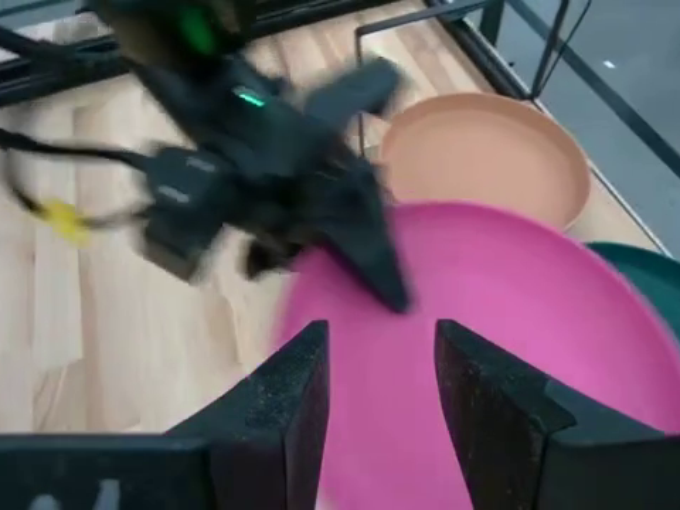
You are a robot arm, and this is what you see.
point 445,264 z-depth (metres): 0.267
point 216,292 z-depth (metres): 0.462
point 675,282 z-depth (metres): 0.340
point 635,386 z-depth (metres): 0.245
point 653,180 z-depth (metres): 1.534
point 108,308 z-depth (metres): 0.461
